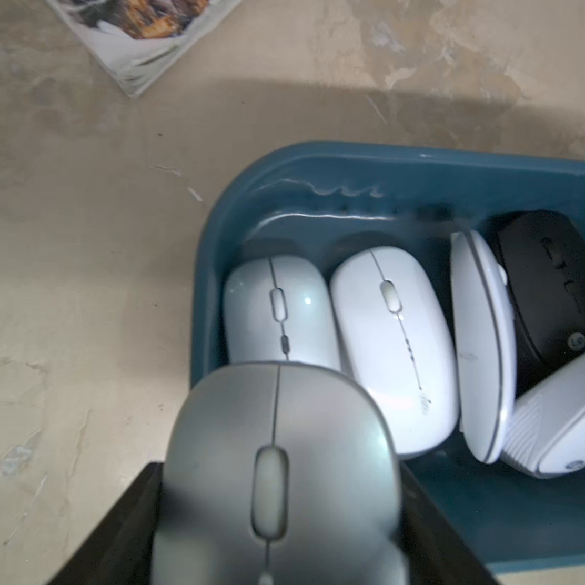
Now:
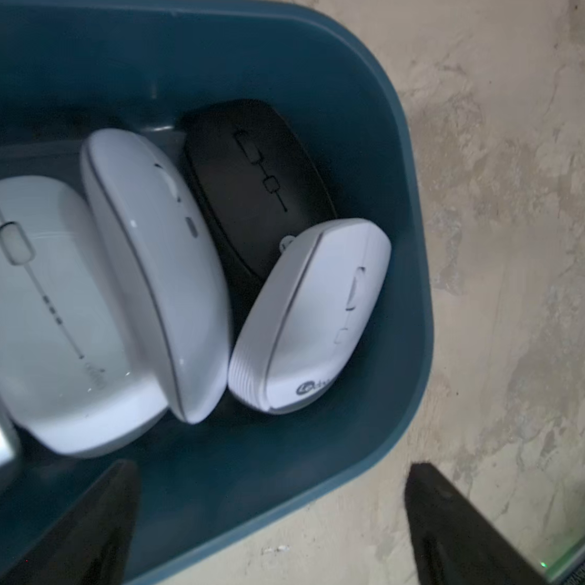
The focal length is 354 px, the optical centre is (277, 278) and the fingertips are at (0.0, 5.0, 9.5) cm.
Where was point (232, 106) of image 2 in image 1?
[538, 215]
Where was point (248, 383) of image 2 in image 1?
[524, 444]
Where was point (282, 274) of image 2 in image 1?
out of view
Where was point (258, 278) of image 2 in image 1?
[541, 359]
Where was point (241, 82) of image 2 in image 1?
[557, 203]
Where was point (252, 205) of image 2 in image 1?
[551, 301]
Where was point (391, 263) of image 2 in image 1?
out of view
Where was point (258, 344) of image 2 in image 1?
[553, 419]
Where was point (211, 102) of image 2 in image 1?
[520, 210]
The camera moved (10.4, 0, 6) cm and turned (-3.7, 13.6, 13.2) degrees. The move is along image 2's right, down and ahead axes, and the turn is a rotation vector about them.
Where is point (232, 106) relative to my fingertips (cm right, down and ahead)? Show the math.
In image 1: (538, 215)
Lens distortion: small
Corrected for the turn = (538, 215) rotated by (3.7, -13.6, -13.2) degrees = (409, 157)
Parallax in x = 409 - 232 = 177 px
Pixels from centre = 409 - 277 = 132 px
Depth = (focal length * move right - pixels from centre * move ahead) / parallax = (354 * 10.4 - 132 * 6) / 177 = (3681.6 - 792) / 177 = 2889.6 / 177 = 16.3 cm
Right of the camera: about -2.1 cm
Down from the camera: about -7.4 cm
Offset = (right, down, depth) - fingertips = (-2.1, -7.4, 16.3) - (0.0, 5.0, 9.5) = (-2.1, -12.4, 6.8) cm
Between the fingers? no
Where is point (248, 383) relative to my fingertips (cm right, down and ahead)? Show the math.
In image 1: (524, 444)
Lens distortion: small
Corrected for the turn = (524, 444) rotated by (3.7, -13.6, -13.2) degrees = (435, 356)
Parallax in x = 435 - 248 = 187 px
Pixels from centre = 435 - 277 = 158 px
Depth = (focal length * move right - pixels from centre * move ahead) / parallax = (354 * 10.4 - 158 * 6) / 187 = (3681.6 - 948) / 187 = 2733.6 / 187 = 14.6 cm
Right of the camera: about -1.2 cm
Down from the camera: about 4.1 cm
Offset = (right, down, depth) - fingertips = (-1.2, 4.1, 14.6) - (0.0, 5.0, 9.5) = (-1.2, -0.9, 5.1) cm
Between the fingers? no
